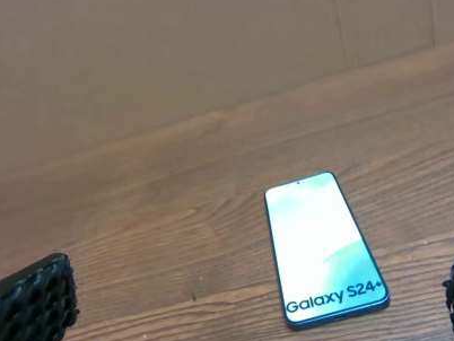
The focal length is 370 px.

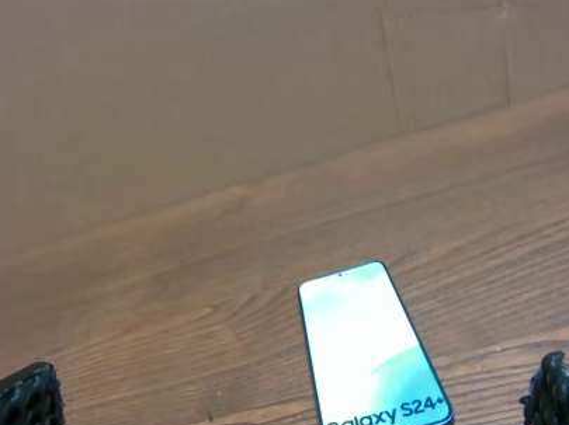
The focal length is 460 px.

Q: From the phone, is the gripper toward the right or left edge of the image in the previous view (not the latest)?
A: left
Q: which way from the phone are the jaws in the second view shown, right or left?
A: left
